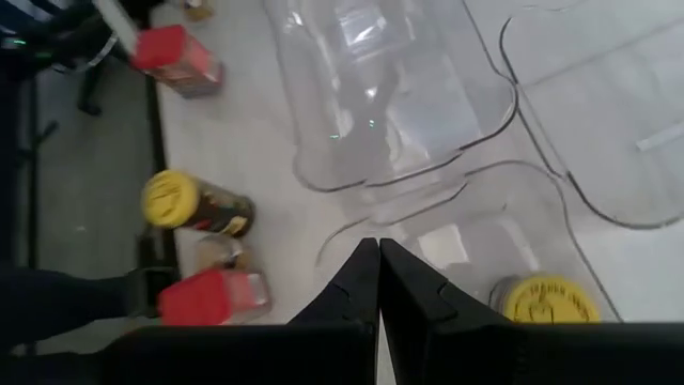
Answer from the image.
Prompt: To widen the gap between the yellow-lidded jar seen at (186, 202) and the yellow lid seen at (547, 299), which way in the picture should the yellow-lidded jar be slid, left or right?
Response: left

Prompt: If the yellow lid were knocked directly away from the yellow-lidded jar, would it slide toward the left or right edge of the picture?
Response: right

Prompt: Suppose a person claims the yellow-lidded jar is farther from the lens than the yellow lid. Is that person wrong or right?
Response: right

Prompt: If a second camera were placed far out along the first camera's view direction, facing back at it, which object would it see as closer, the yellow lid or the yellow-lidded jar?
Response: the yellow-lidded jar

